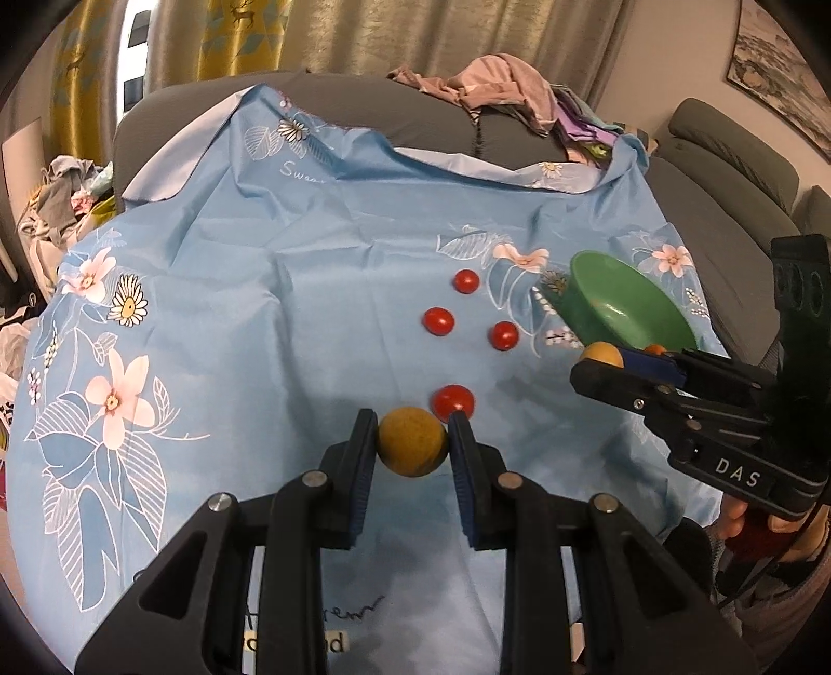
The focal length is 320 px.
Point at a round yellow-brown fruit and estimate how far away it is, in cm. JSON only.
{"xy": [411, 434], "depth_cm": 10.5}
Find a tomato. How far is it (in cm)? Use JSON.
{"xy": [451, 399], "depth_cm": 23.3}
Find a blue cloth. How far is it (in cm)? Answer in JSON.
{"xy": [214, 338], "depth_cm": 23.2}
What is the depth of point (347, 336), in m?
0.281
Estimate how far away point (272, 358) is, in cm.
21.3
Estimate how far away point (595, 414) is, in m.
0.250
